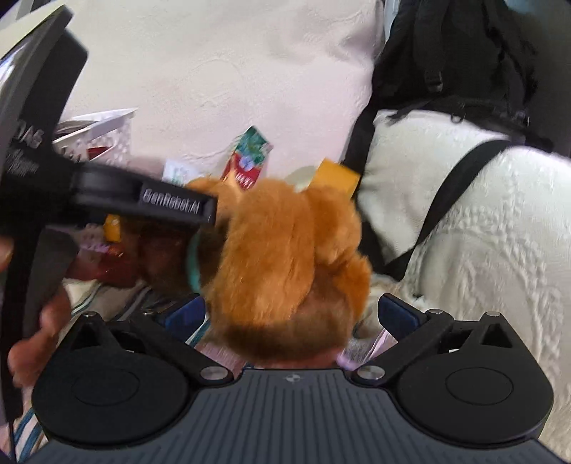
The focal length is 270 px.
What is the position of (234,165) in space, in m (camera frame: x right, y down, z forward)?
(-0.092, -0.117, 0.410)

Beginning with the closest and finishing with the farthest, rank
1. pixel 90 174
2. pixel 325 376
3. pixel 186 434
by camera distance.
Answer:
pixel 186 434 → pixel 325 376 → pixel 90 174

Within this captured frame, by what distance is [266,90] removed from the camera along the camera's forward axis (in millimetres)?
403

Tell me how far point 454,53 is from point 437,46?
0.107 ft

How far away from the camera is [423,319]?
86 mm

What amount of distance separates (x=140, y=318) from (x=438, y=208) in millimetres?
256

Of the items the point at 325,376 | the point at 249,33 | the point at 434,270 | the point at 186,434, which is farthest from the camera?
the point at 249,33

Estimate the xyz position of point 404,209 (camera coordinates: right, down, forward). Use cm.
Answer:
(13.6, -3.5, 30.1)

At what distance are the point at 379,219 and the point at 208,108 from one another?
33.3 centimetres

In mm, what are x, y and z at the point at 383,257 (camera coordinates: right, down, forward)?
(114, 24, 316)

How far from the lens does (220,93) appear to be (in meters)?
0.395

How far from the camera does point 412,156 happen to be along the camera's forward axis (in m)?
0.313

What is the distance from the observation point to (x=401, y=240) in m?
0.291

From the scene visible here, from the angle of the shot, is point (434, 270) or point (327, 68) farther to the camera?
point (327, 68)

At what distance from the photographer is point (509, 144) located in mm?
177

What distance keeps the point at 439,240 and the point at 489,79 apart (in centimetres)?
31.7

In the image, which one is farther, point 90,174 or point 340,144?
point 340,144

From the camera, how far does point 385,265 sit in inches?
12.03

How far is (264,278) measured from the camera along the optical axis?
0.374ft

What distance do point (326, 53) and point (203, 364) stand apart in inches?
19.73

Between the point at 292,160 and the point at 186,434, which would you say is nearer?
the point at 186,434

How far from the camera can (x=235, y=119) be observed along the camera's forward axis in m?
0.414

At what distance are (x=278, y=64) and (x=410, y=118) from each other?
0.789 feet
